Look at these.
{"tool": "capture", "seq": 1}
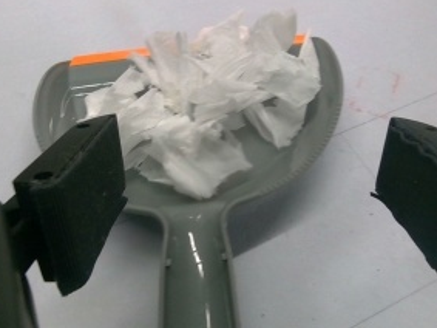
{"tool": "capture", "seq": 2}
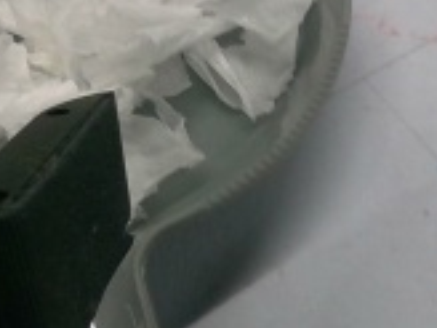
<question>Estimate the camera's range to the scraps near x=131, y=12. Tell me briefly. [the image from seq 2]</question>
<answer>The scraps near x=131, y=12 sits about 17.6 cm away.</answer>
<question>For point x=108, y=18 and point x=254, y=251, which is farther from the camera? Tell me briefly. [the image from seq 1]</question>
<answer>My answer is point x=108, y=18.</answer>
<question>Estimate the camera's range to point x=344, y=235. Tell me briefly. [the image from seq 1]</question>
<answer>Estimated at 16.6 cm.</answer>
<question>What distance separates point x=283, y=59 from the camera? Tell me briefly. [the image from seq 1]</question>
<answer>Point x=283, y=59 sits about 19.0 cm away.</answer>
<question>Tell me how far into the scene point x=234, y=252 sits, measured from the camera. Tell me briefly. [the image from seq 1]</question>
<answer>Point x=234, y=252 sits about 16.6 cm away.</answer>
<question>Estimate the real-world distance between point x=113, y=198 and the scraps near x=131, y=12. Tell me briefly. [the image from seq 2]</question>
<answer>That's roughly 8.9 cm.</answer>
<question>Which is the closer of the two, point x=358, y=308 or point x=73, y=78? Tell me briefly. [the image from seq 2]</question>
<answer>Point x=358, y=308, I think.</answer>
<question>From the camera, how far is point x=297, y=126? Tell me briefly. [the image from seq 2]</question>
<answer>It's 17.0 cm away.</answer>
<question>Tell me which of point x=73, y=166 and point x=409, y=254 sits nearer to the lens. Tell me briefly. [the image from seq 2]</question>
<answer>The nearer one is point x=73, y=166.</answer>
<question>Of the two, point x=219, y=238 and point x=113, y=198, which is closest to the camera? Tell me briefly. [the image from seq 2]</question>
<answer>That's point x=113, y=198.</answer>
